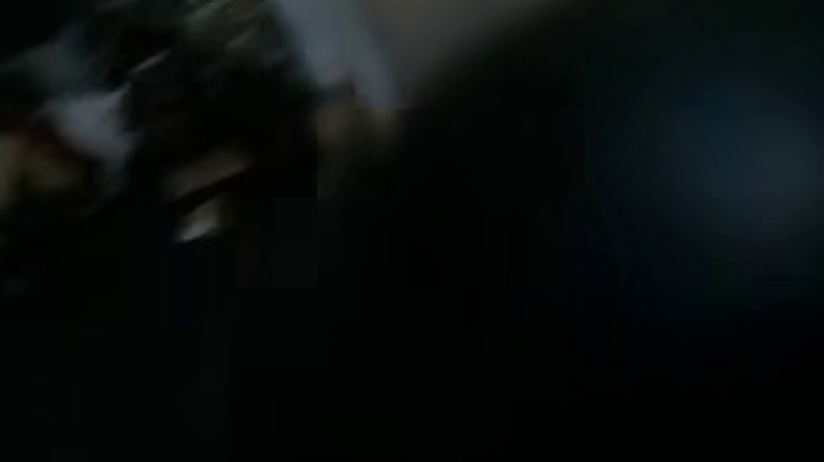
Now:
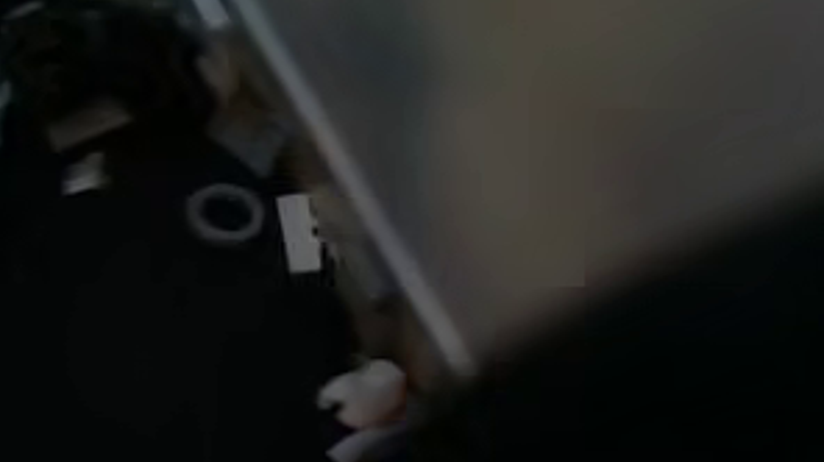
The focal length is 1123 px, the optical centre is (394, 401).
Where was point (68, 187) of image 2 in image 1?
[181, 235]
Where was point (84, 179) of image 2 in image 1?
[198, 227]
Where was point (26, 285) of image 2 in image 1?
[141, 328]
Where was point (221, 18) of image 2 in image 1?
[334, 73]
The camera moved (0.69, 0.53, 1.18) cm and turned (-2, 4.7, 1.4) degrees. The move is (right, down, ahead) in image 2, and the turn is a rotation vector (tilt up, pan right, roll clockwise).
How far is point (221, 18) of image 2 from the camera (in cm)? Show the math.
Match in image 1: (334, 73)
Lens distortion: small
Corrected for the turn = (334, 73) rotated by (2, -4.7, -1.4) degrees = (231, 30)
Disparity in y = 30 − 18 = 12 px
Pixels from centre = 30 − 401 = -371 px
Depth = (focal length × move down − pixels from centre × move ahead) ÷ disparity = (1123 × 0.53 − (-371) × 1.18) ÷ 12 = (595.19 − (-437.78)) ÷ 12 = 1032.97 ÷ 12 = 86.1 cm
